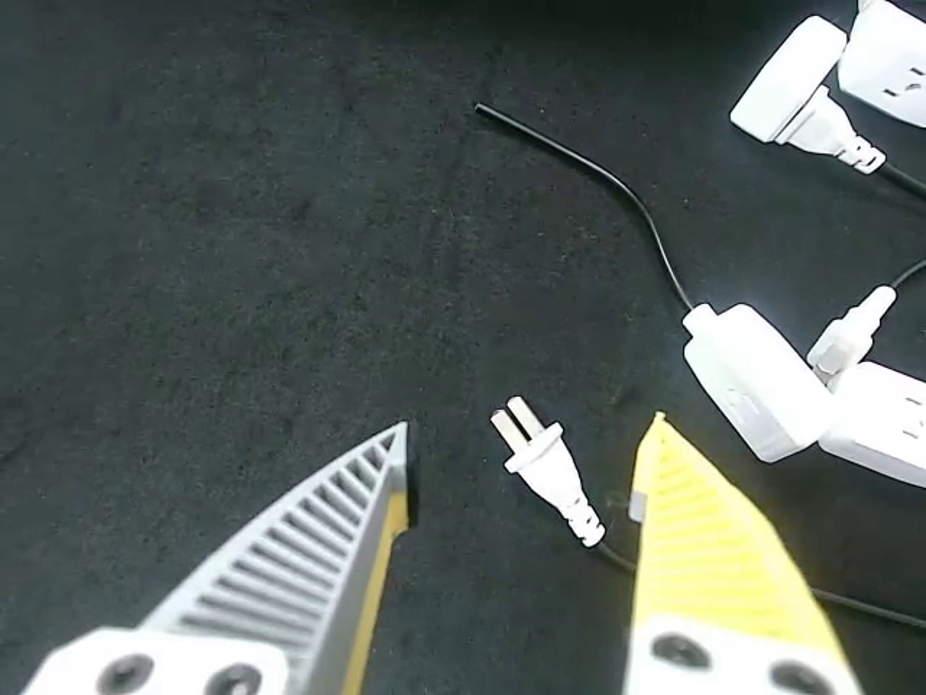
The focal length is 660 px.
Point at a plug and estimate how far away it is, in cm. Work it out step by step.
Pixel: (844, 343)
Opposite edges: (841, 319), (870, 347)
Apparent size = √((870 - 841)² + (347 - 319)²) = 40 px
Actual size ≈ 1.4 cm
Distance = focal length × actual size / apparent size = 660 × 1.4 / 40 = 23.1 cm
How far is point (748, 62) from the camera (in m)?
0.29
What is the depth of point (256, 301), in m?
0.25
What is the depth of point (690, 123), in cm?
28.1
